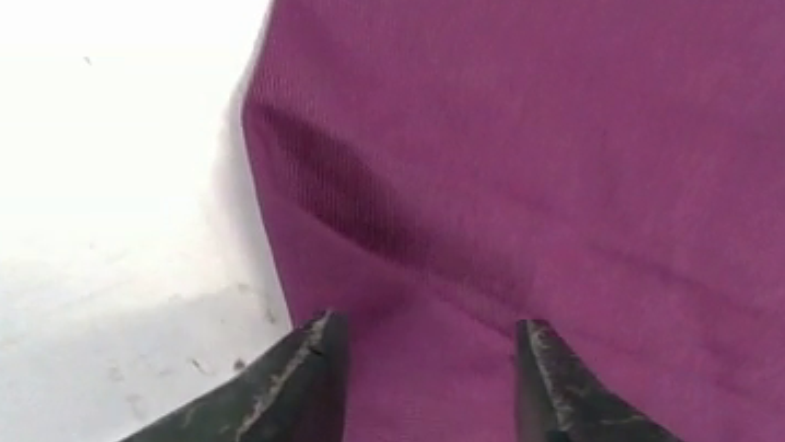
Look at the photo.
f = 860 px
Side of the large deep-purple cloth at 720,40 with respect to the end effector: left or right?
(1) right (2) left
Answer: (1)
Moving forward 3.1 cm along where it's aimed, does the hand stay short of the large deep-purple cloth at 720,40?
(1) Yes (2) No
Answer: (1)
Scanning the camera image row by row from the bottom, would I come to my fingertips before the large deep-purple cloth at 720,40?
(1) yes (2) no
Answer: (1)
